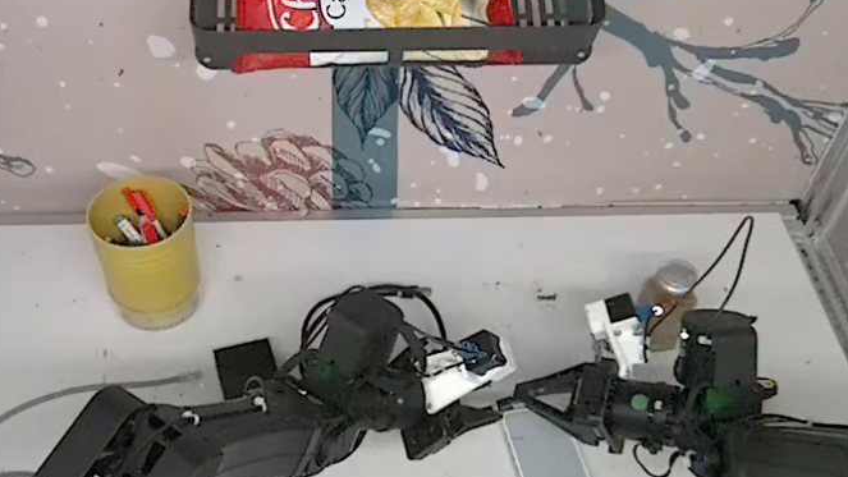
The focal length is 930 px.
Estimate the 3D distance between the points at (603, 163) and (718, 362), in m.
0.497
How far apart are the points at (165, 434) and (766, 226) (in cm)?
94.3
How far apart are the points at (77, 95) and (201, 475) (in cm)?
72.0
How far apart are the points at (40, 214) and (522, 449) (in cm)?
70.9
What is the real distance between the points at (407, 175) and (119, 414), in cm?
73.4
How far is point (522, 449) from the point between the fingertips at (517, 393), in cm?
8.0
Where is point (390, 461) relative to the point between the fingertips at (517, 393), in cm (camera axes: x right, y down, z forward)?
-13.1, 5.9, -5.0
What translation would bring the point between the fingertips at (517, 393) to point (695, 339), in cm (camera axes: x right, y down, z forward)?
12.7, -6.0, -13.0
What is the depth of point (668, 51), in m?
1.101
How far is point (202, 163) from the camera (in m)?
1.222
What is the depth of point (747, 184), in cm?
124.8
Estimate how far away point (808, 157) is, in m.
1.221
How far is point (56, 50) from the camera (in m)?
1.089
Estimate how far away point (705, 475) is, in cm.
76.0
